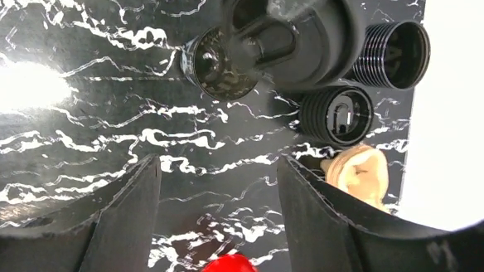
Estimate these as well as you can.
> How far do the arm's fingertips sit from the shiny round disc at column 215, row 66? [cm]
31.9
